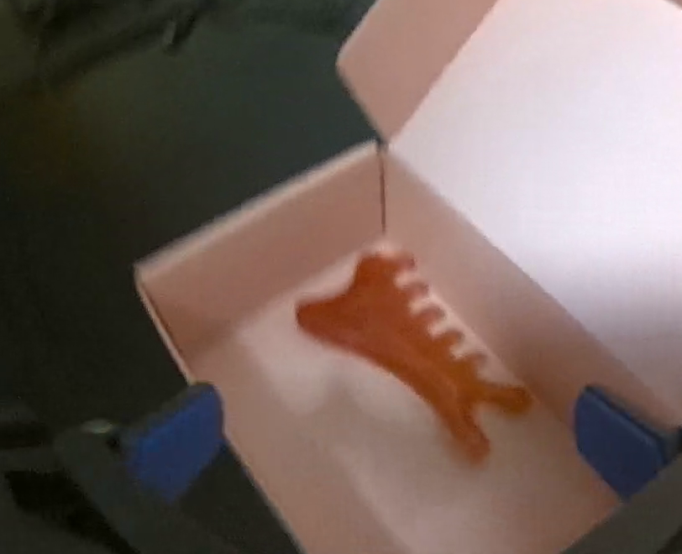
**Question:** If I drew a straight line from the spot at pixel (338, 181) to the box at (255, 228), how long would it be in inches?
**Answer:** ~1.6 inches

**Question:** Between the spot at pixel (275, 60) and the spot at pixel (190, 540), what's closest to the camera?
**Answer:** The spot at pixel (190, 540)

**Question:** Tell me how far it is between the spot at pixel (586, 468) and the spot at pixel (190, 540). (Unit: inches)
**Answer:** ~8.2 inches

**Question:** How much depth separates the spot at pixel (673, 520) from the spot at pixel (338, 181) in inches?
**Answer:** ~7.8 inches

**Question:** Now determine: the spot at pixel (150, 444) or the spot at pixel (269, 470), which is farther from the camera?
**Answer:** The spot at pixel (269, 470)

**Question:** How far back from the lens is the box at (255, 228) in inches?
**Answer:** ~9.8 inches

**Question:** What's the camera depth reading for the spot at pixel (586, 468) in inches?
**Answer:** ~9.0 inches

